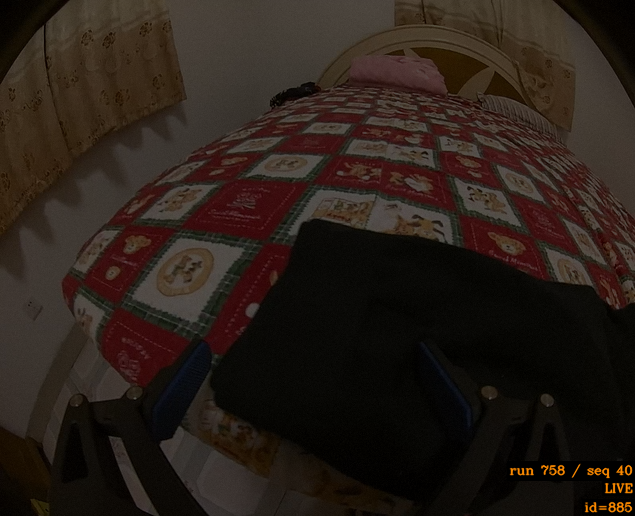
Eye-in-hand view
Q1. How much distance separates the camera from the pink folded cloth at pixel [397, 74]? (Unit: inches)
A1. The camera is separated from the pink folded cloth at pixel [397, 74] by 36.9in.

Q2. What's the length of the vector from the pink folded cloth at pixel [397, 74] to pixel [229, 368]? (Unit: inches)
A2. In the real scene, the pink folded cloth at pixel [397, 74] and pixel [229, 368] are separated by 58.5in, point to point.

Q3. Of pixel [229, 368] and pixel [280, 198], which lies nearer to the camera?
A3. Out of pixel [229, 368] and pixel [280, 198], closest to the camera is pixel [229, 368].

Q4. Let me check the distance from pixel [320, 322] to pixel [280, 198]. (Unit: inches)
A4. In the real scene, pixel [320, 322] and pixel [280, 198] are separated by 6.1in, point to point.

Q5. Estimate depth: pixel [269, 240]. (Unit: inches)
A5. The camera sees pixel [269, 240] at a depth of 7.5in.

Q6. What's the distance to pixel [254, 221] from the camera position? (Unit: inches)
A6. The z-distance from the camera to pixel [254, 221] is 8.2in.

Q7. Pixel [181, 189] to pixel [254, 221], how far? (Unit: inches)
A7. Measured in 3D, the distance from pixel [181, 189] to pixel [254, 221] is 5.9in.

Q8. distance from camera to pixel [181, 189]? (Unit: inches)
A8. Pixel [181, 189] appears at a camera distance of 10.7in.

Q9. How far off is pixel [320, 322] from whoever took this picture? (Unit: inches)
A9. The distance between the lens and pixel [320, 322] is 4.4in.

